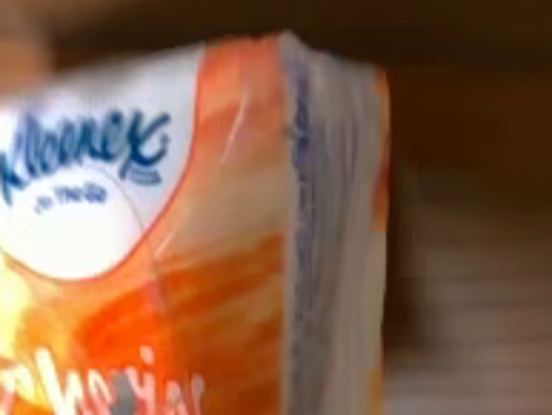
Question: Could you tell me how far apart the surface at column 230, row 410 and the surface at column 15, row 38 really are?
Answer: around 0.076 meters

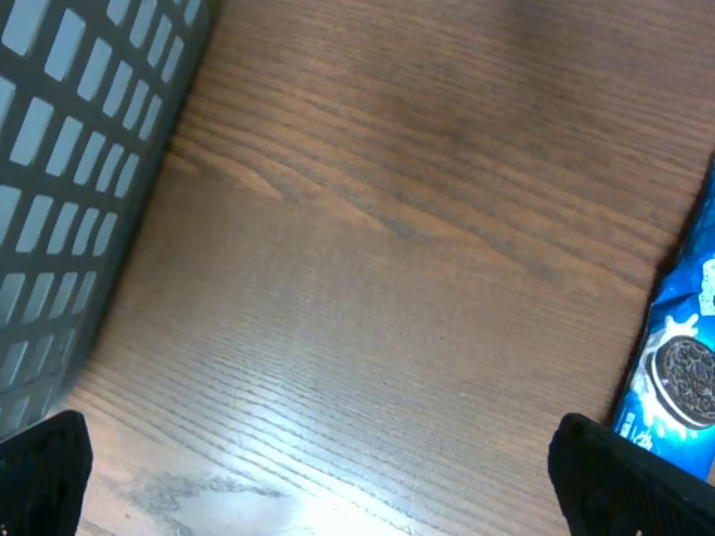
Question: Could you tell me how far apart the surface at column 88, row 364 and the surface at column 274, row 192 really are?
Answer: around 0.176 meters

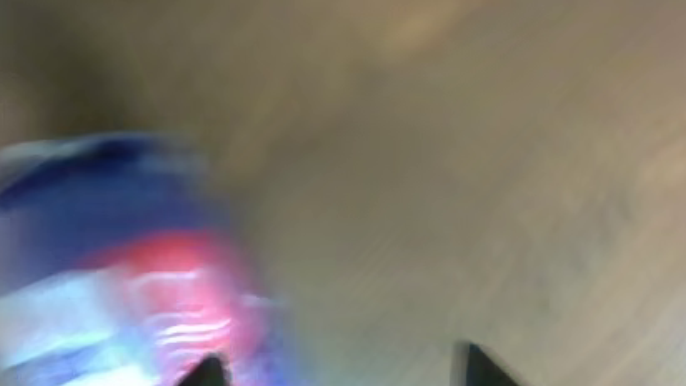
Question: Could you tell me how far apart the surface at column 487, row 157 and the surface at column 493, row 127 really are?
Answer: around 0.019 meters

